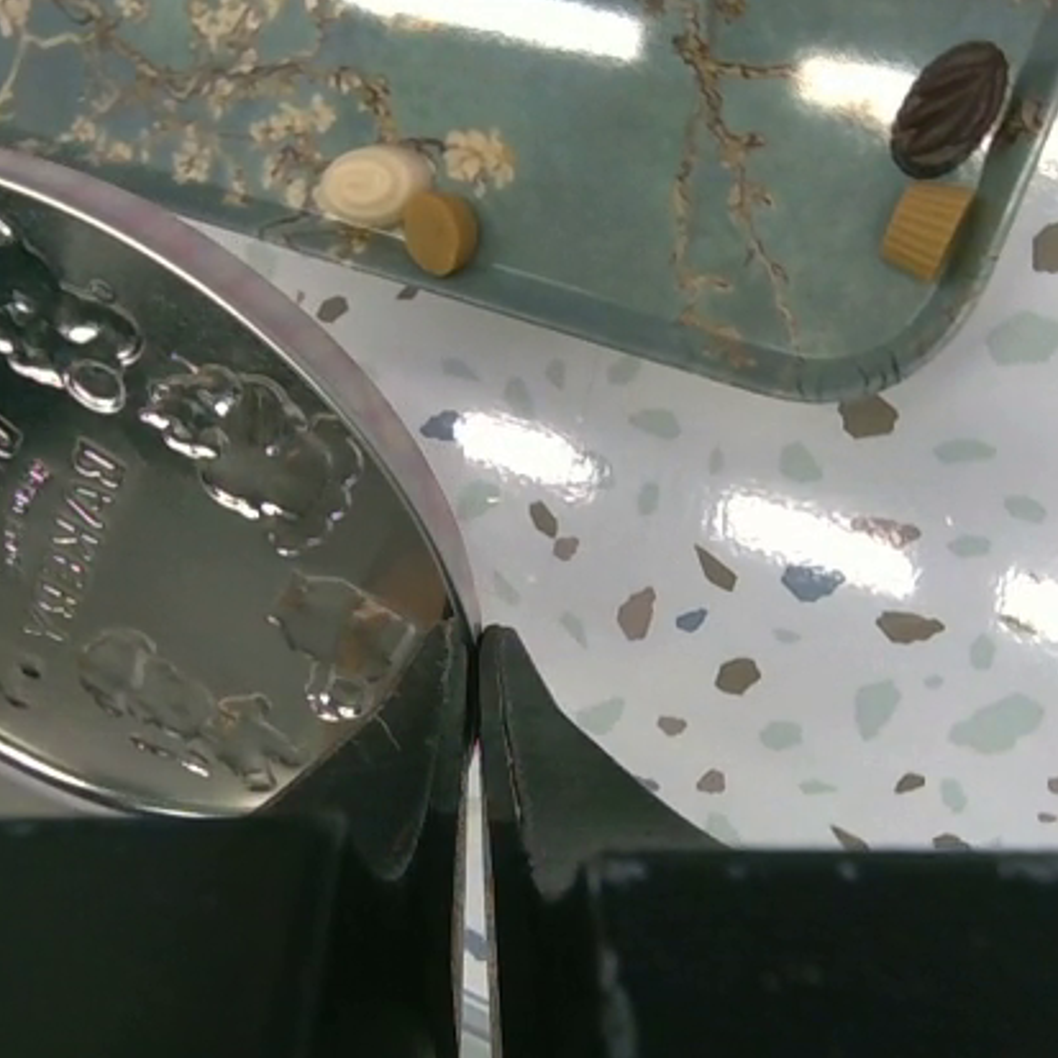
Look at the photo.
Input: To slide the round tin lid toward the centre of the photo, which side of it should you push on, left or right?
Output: Left
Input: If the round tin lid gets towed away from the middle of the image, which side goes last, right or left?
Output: Right
